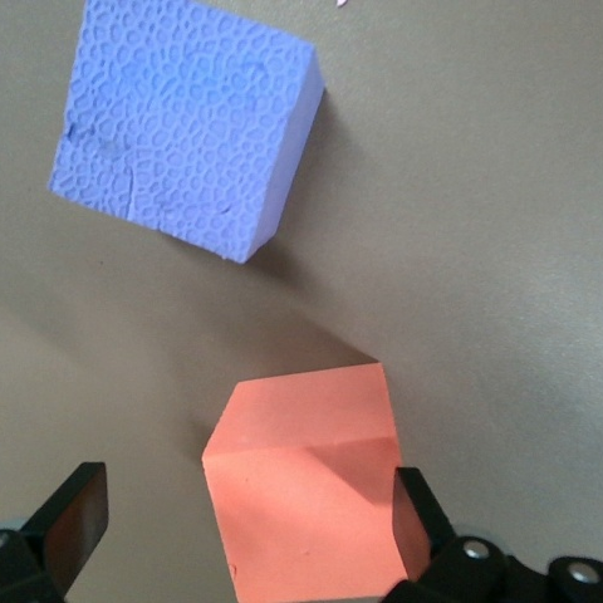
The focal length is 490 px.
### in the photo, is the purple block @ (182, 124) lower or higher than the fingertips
higher

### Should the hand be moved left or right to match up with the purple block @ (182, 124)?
left

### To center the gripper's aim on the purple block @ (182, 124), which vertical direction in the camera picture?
up

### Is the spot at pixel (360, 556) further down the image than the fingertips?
yes

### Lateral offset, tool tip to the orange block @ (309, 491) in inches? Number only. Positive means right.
+0.8

